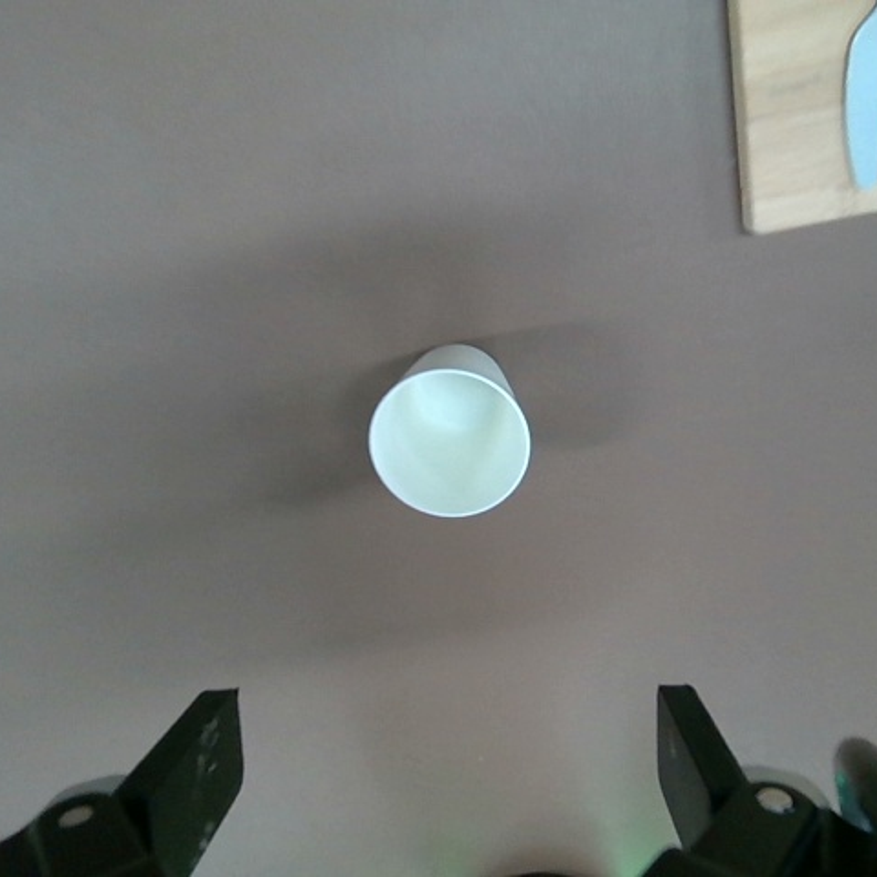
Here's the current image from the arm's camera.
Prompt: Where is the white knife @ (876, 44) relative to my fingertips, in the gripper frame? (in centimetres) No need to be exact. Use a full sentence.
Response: In the gripper frame, the offset from the fingertips to the white knife @ (876, 44) is 19 cm right, 23 cm up and 19 cm forward.

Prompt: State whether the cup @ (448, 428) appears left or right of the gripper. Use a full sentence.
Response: Aligning the TCP with the cup @ (448, 428) requires a shift to the left.

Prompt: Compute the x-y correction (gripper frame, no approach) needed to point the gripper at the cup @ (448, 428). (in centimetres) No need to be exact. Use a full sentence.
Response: In the tool frame, pointing the fingers straight at the cup @ (448, 428) calls for a shift of 1 cm left and 4 cm up.

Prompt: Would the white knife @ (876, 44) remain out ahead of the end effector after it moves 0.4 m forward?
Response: No.

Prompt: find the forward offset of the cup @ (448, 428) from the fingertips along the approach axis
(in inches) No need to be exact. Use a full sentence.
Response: Counting only the direction the gripper points, the cup @ (448, 428) is ahead of the jaw tips by 10 in.

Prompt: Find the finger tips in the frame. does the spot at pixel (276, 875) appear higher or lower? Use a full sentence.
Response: The spot at pixel (276, 875) is lower in the frame.

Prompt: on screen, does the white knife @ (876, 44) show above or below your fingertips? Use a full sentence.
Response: In the 2D image, the white knife @ (876, 44) is above the fingertips.

